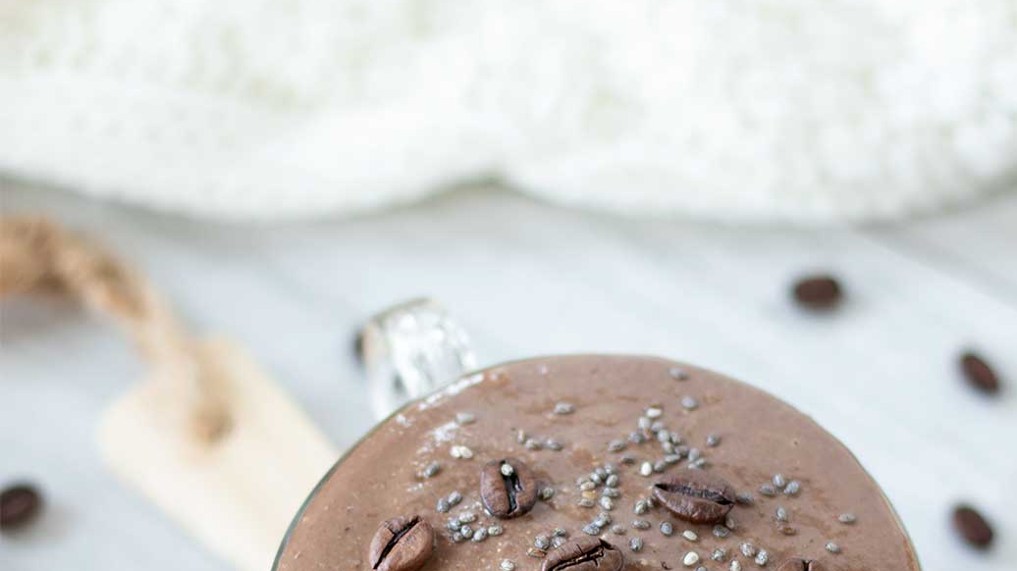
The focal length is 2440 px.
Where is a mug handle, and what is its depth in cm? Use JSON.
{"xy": [412, 353], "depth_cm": 42.1}
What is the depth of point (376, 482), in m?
0.384
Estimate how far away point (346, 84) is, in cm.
54.8
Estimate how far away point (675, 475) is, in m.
0.380
